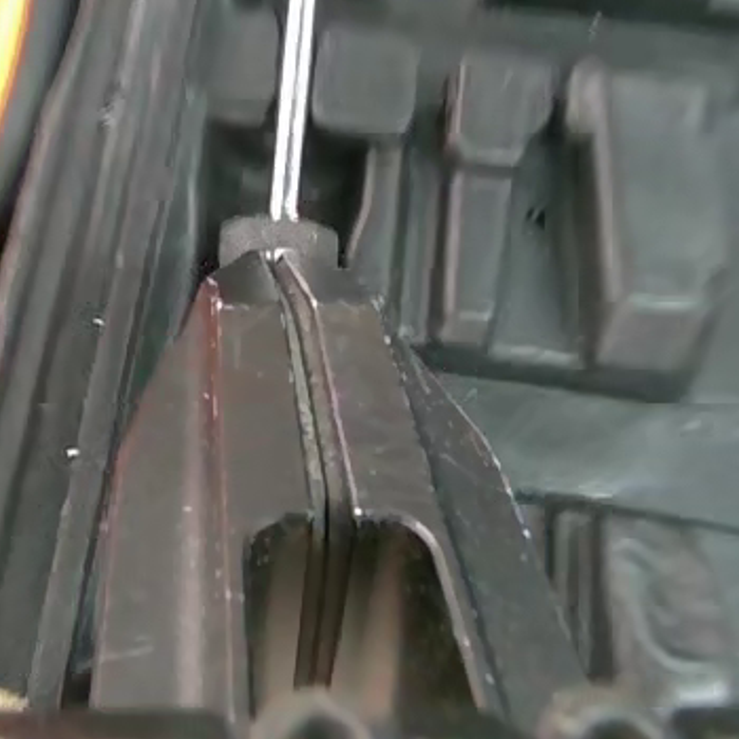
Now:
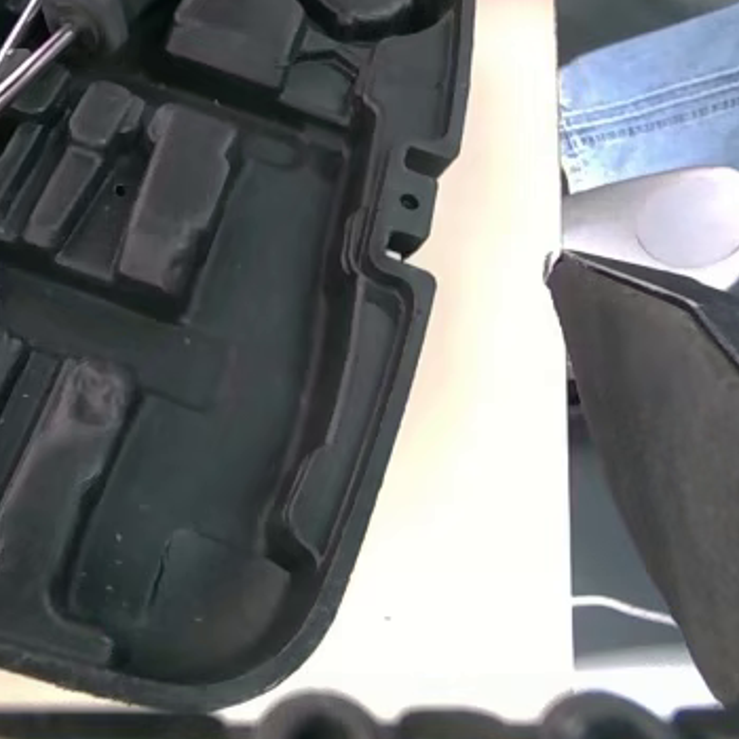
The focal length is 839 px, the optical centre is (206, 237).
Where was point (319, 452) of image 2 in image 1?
out of view
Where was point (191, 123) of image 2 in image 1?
[634, 92]
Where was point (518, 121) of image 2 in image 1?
out of view
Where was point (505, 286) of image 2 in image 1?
out of view
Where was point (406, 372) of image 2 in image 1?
out of view
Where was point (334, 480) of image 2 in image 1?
out of view
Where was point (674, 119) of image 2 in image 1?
out of view
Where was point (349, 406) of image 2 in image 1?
out of view
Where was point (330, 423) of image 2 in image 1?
out of view
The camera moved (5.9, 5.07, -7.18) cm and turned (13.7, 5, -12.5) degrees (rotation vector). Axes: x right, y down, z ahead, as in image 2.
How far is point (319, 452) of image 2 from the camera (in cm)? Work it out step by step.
In image 1: out of view, so can't triangulate
Estimated depth ~ 16.5 cm
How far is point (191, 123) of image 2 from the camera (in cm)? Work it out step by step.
In image 1: (634, 92)
Lens distortion: small
Corrected for the turn = (634, 92) rotated by (-13.7, -5, 12.5) degrees = (545, 379)
Disparity in x = 545 - 191 = 354 px
Pixels from centre = 545 - 206 = 339 px
Depth = (focal length * move right - pixels from centre * move ahead) / disparity = (839 * 5.9 - 339 * (-7.18)) / 354 = (4950.1 - (-2434.02)) / 354 = 7384.12 / 354 = 20.9 cm
